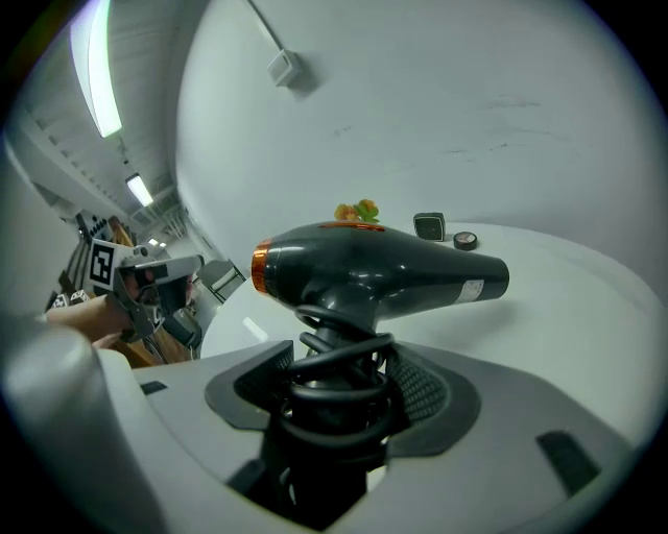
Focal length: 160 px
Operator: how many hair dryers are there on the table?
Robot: just one
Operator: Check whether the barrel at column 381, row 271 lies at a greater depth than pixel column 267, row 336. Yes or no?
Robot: no
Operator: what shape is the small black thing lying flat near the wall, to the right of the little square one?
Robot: round, like a disc
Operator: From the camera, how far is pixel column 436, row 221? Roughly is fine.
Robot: approximately 0.29 m
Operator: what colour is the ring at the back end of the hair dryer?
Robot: it's a shiny orange, kind of coppery.
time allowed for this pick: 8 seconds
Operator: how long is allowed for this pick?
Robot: 8 seconds are allowed for this pick.
